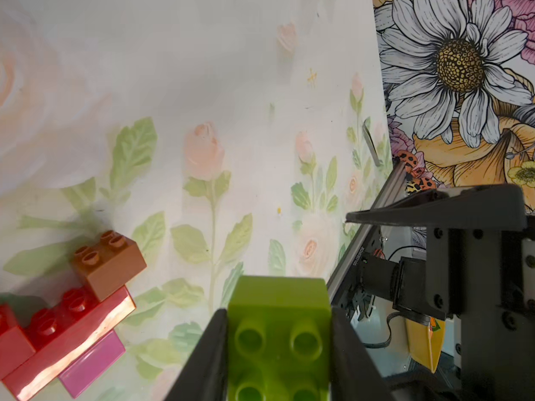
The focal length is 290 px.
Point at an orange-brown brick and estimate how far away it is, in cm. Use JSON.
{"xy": [107, 263], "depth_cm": 17.6}
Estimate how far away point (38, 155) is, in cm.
17.3
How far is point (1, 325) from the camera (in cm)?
14.4
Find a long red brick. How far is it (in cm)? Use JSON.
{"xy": [75, 336], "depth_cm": 16.4}
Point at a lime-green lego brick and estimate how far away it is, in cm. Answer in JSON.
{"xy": [280, 341], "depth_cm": 8.5}
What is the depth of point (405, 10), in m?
0.583
